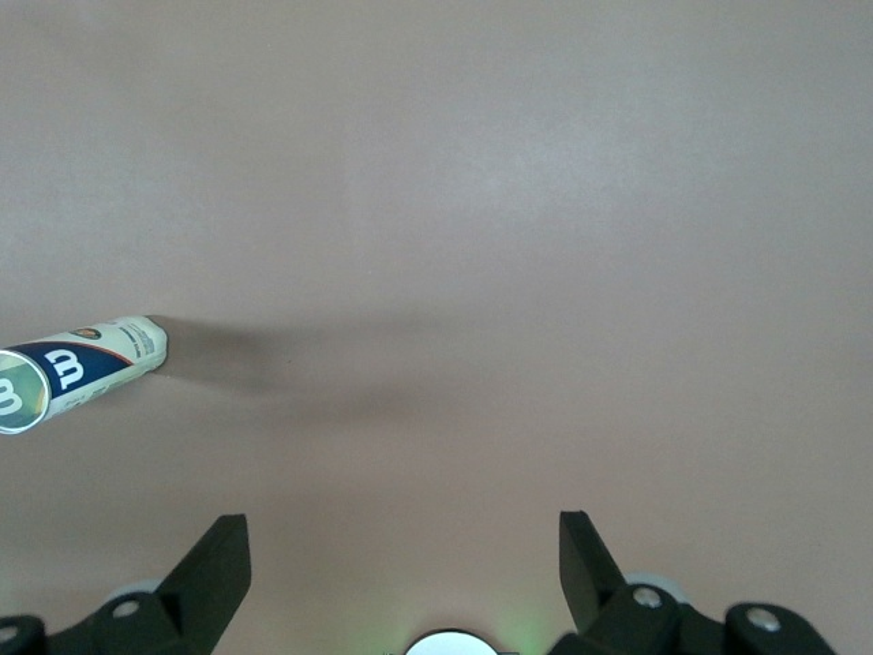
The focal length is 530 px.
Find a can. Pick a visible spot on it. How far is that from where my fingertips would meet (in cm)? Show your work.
Where the fingertips would meet: pixel (405, 521), depth ≈ 16.4 cm
Can: pixel (52, 374), depth ≈ 46.5 cm
Ahead = object depth - fingertip depth = 46.5 - 16.4 = 30.1 cm
Right of the fingertips ≈ -33.4 cm
Down from the fingertips ≈ -2.0 cm
Distance = sqrt(ahead^2 + right^2 + down^2) = sqrt(30.1^2 + (-33.4)^2 + (-2.0)^2) = 45.0 cm
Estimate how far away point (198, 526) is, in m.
0.704
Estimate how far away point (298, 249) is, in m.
0.632
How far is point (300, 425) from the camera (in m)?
0.672
